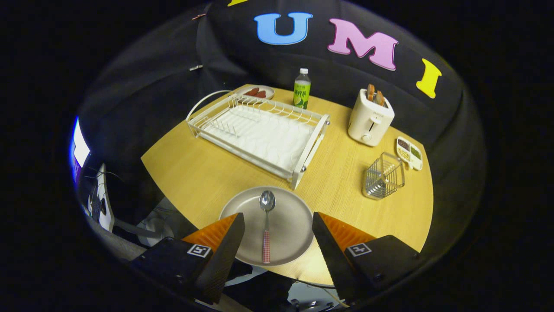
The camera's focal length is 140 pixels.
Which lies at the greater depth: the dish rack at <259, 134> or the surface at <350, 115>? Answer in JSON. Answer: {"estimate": "surface at <350, 115>"}
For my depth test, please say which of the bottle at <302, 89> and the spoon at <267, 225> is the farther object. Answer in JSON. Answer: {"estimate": "bottle"}
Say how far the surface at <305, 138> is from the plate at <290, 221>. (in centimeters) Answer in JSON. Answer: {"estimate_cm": 27.2}
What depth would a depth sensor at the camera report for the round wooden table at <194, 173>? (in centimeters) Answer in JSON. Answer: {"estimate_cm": 34.5}
